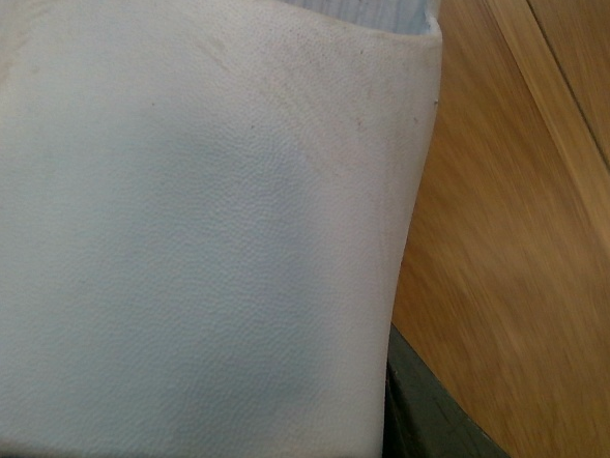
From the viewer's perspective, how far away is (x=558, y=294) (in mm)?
187

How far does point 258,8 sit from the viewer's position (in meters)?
0.063

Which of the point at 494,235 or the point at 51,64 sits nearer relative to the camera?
the point at 51,64

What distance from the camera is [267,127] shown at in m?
0.061

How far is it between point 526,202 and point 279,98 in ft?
0.560

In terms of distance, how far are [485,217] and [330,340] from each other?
0.159 m

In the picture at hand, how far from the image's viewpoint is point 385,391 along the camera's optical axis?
65 mm

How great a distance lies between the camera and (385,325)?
70 mm

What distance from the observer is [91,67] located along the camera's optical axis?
6.2cm

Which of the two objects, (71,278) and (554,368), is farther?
(554,368)

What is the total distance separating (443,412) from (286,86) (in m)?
0.056

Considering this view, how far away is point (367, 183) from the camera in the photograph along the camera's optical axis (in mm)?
66

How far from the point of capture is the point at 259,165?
2.38 inches

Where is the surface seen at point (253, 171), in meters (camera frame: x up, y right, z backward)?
(0.008, -0.007, -0.060)

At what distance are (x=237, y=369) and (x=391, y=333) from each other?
0.096ft

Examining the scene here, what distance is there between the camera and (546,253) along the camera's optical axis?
0.189 metres

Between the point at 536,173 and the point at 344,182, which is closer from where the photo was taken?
the point at 344,182

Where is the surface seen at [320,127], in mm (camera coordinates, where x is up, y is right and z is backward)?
(15, 2, -63)

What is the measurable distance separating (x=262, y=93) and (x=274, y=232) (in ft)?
0.067

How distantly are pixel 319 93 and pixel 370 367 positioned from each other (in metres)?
0.044

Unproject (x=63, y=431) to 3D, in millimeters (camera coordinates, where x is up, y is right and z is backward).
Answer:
(-27, -32, -54)
